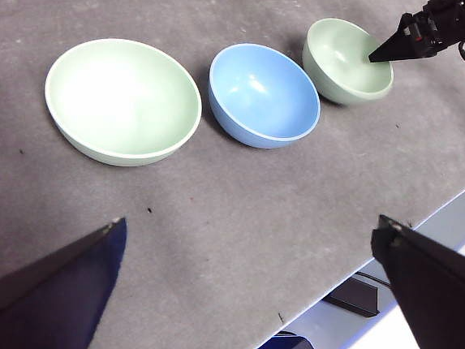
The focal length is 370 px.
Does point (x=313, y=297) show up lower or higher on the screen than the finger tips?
lower
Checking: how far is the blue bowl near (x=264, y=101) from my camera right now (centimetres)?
approximately 47 cm
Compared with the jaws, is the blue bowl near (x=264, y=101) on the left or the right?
right
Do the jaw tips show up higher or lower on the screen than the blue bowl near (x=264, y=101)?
lower
